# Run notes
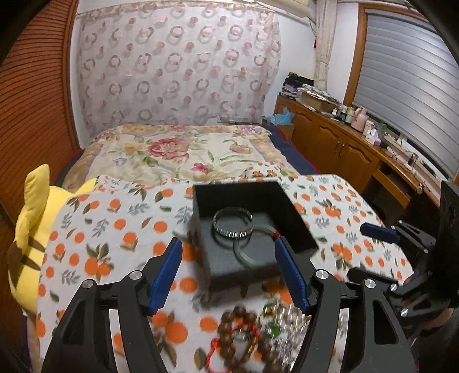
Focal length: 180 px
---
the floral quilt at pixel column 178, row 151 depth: 963 millimeters.
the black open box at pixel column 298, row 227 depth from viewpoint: 215 millimeters.
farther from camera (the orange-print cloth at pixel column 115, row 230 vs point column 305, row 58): Point column 305, row 58.
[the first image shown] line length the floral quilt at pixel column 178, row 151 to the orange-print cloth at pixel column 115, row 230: 812 millimeters.
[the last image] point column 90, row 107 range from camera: 1322 millimeters.
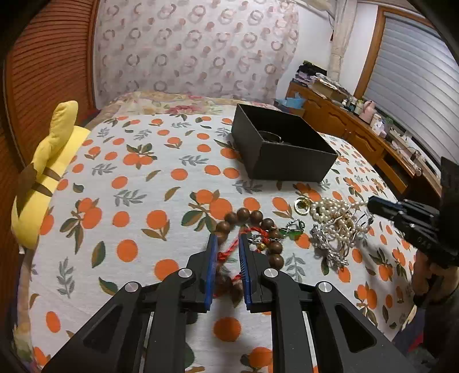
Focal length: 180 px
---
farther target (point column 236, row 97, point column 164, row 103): Point column 236, row 97.
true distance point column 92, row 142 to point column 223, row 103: 1173 millimeters.
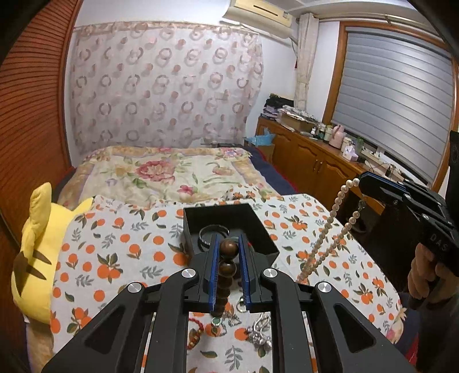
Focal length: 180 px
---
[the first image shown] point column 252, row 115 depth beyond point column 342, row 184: 1596 millimeters.
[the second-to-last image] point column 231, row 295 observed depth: 126 millimeters.
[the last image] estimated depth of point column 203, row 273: 82 millimeters.
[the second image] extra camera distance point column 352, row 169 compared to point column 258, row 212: 152 millimeters.
